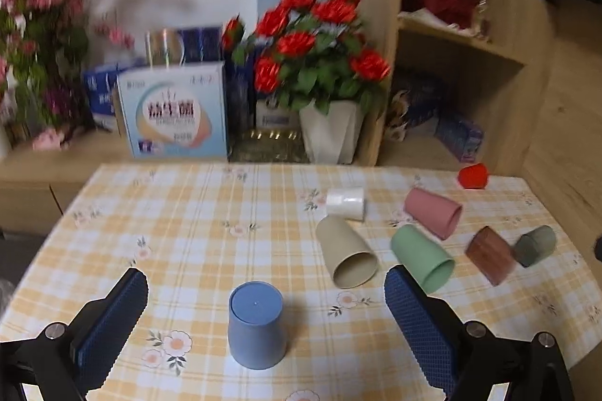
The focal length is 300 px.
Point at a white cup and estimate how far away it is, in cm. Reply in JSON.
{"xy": [345, 202], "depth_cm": 49.6}
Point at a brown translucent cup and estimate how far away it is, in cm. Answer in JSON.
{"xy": [490, 255], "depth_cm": 37.5}
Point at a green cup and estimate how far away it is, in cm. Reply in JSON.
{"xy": [421, 258], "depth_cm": 36.9}
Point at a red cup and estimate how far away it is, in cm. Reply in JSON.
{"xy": [473, 176], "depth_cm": 58.9}
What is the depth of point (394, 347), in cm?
31.4
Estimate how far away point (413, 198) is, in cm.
50.8
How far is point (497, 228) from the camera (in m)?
0.489
